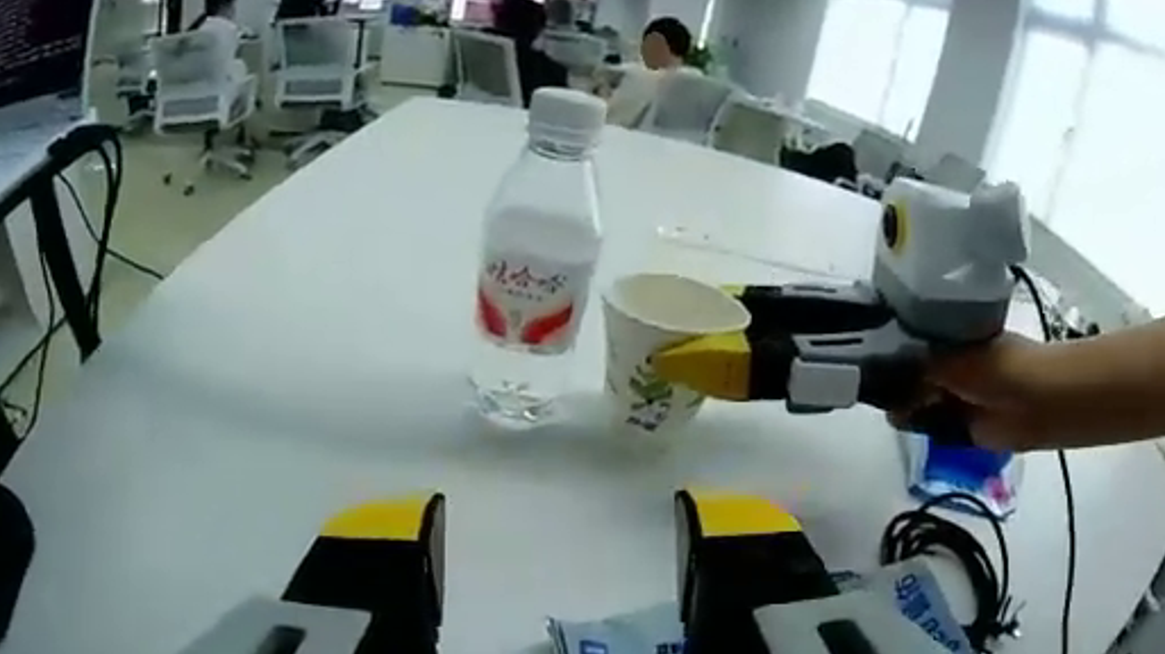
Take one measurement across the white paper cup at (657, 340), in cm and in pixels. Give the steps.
True span ≈ 8.9 cm
Edge pixels: (613, 416), (692, 281)
Span in pixels = √((692 − 613)² + (416 − 281)²) = 156 px
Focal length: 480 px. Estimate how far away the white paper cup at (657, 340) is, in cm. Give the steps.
Depth = focal length × true span ÷ span in pixels = 480 × 8.9 ÷ 156 = 27.4 cm
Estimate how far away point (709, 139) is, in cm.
227.5
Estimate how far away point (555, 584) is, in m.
0.187
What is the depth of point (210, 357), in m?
0.258
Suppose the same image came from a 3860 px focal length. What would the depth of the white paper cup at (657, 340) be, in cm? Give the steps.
Depth = focal length × true span ÷ span in pixels = 3860 × 8.9 ÷ 156 = 220.2 cm
